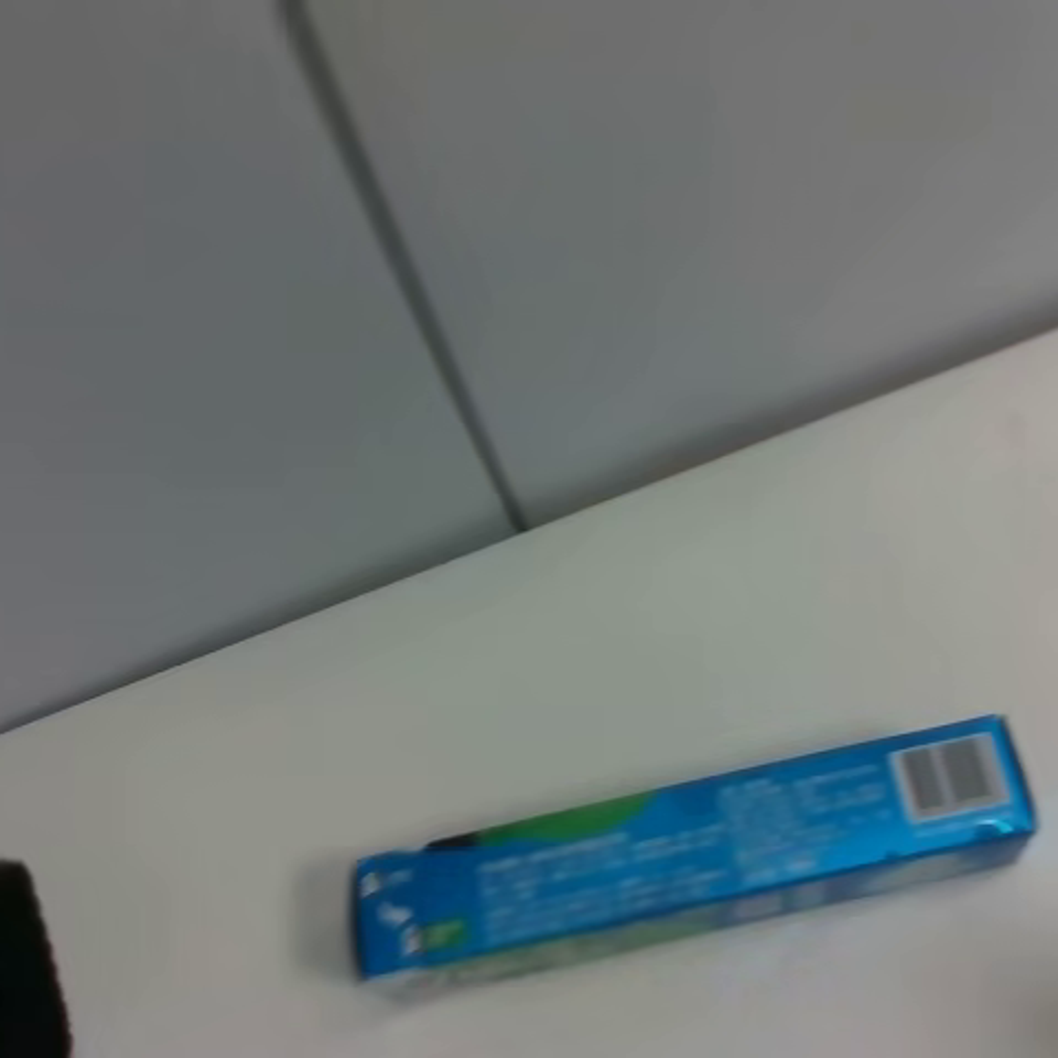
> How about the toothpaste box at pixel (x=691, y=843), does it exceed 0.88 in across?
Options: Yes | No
Yes
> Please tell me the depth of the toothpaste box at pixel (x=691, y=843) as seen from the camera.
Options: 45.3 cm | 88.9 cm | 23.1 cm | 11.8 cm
45.3 cm
